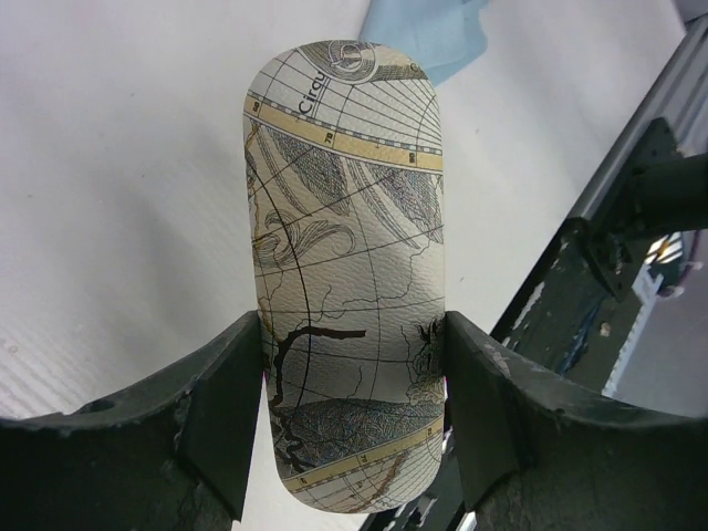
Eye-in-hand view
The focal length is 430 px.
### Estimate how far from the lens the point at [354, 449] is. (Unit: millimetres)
About 137 mm.

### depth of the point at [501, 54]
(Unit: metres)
About 0.320 m.

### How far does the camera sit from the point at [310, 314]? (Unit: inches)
About 5.1 in.

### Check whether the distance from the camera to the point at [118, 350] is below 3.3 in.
No.

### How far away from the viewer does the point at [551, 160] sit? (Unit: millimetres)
About 343 mm.

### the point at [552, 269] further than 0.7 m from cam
No.

